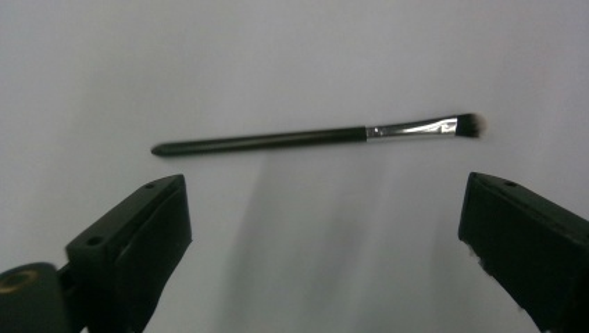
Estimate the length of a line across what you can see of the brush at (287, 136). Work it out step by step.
Physical size: about 15.9 cm
Opposite edges: (157, 145), (484, 124)
Size in the image = sqrt((484 - 157)^2 + (145 - 124)^2) = 328 px
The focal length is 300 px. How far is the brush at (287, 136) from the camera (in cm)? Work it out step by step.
Depth = focal length * physical size / size in the image = 300 * 15.9 / 328 = 14.5 cm
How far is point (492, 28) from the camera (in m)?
0.14
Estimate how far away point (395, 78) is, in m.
0.15
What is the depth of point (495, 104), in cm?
14.1
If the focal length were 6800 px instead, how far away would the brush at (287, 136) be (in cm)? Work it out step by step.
Depth = focal length * physical size / size in the image = 6800 * 15.9 / 328 = 329.6 cm
